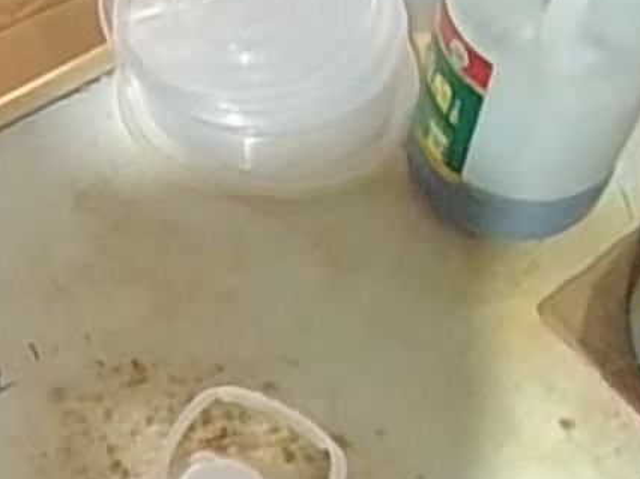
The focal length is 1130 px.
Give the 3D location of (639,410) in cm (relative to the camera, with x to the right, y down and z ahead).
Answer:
(16.5, 8.9, 61.5)

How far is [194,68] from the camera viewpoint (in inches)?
24.40

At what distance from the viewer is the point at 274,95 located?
615 millimetres

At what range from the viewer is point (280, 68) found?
0.621 m

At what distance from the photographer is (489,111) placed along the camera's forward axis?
55.4cm

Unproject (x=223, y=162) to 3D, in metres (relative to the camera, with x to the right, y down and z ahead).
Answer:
(-0.055, -0.043, 0.636)

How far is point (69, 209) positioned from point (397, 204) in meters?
0.189

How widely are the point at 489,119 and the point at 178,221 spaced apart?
19.1 centimetres

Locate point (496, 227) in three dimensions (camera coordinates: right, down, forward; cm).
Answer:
(9.7, -0.7, 63.8)

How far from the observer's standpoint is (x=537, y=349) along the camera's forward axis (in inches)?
24.67

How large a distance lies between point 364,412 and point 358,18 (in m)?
0.213

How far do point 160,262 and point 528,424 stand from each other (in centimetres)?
21.6

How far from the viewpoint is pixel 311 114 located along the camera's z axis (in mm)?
617

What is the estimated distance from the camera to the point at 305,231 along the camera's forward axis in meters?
0.650

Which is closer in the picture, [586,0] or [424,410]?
[586,0]

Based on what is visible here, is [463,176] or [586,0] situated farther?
[463,176]

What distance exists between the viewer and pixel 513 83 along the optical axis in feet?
1.750

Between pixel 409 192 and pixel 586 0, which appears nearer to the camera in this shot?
pixel 586 0

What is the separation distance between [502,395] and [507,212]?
0.321 ft

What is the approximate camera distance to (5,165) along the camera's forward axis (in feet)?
2.192

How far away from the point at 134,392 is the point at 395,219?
0.178m
